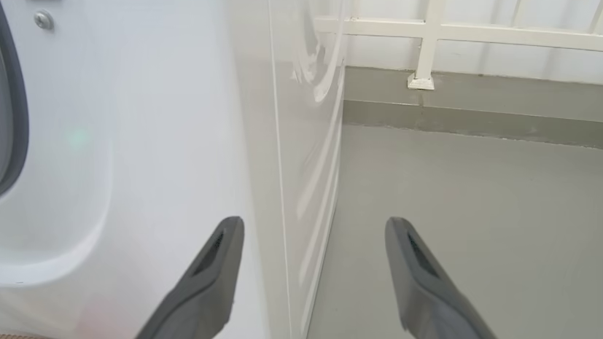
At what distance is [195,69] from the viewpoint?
155 mm

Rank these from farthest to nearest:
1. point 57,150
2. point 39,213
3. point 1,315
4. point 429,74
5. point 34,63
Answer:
point 429,74, point 1,315, point 39,213, point 57,150, point 34,63

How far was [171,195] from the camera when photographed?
0.201 m

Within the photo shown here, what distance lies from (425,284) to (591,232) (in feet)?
2.683

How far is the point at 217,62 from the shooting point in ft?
0.496

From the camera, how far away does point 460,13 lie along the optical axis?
1.079m

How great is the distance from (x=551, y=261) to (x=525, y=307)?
13.4 cm

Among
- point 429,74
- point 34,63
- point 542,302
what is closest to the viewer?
point 34,63

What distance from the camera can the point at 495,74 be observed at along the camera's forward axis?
116.6cm

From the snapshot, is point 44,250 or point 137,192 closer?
point 137,192

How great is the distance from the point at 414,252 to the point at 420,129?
988 millimetres

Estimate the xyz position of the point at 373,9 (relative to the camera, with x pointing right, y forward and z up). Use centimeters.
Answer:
(21.5, 110.6, 47.6)

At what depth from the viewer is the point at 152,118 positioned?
17.3 centimetres

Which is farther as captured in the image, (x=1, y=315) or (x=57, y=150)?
(x=1, y=315)

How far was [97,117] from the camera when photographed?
0.665 ft

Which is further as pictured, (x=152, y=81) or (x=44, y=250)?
(x=44, y=250)

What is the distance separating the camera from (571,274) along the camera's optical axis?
597 mm

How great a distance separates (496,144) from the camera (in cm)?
96.0

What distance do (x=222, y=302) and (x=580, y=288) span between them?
714 mm

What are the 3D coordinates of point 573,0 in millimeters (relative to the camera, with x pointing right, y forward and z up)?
(736, 976, 459)

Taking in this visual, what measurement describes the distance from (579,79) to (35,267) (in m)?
1.415

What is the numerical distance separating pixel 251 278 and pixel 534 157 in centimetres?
93.0

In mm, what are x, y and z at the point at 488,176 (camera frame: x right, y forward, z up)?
(443, 845, -17)
